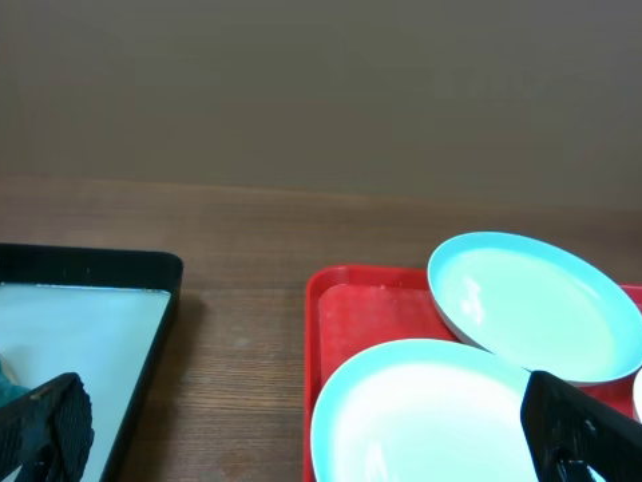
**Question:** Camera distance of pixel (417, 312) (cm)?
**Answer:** About 39.7 centimetres.

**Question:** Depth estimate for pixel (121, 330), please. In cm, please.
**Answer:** 33.6 centimetres or so.

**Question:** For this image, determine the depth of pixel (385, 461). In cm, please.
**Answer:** Roughly 26.5 centimetres.

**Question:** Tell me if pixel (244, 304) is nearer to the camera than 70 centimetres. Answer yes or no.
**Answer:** yes

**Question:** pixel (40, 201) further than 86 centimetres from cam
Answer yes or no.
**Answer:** no

